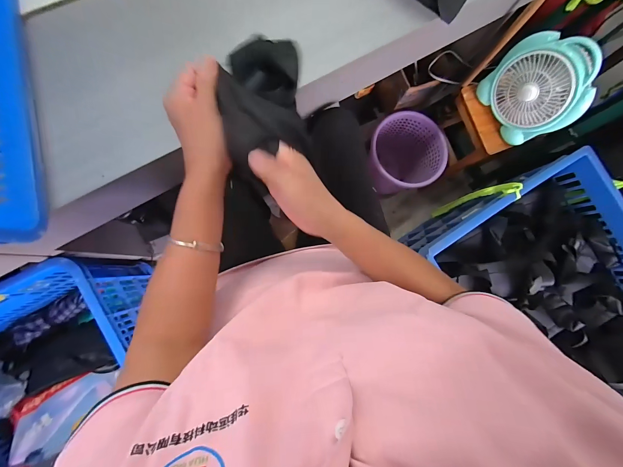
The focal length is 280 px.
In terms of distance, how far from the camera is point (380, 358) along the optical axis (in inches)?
8.65

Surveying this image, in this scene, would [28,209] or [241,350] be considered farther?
[28,209]

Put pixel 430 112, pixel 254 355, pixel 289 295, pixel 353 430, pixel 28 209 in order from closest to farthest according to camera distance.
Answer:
pixel 353 430, pixel 254 355, pixel 289 295, pixel 28 209, pixel 430 112

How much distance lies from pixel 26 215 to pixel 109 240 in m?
0.329

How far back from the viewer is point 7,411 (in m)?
0.618

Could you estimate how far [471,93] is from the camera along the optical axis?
0.839m

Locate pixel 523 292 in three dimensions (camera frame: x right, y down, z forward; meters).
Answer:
(0.562, 0.157, 0.733)

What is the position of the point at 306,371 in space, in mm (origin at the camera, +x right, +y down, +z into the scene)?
(-4, 110, 221)

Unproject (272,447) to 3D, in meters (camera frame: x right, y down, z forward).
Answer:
(-0.024, 0.131, 0.170)

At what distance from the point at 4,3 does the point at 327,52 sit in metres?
0.473

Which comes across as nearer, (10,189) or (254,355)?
(254,355)

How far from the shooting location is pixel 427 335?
227 mm

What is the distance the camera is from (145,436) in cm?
19.4

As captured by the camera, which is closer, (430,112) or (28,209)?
(28,209)

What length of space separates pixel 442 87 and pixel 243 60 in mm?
978

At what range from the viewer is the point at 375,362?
21.7 centimetres

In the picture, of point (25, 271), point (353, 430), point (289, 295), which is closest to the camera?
point (353, 430)

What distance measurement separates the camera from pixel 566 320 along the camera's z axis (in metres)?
0.806

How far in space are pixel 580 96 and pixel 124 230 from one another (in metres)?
1.154

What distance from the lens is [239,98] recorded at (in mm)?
285

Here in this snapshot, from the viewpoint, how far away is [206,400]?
210 mm

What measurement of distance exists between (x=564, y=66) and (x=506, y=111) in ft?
0.483

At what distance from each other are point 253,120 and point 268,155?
0.038m
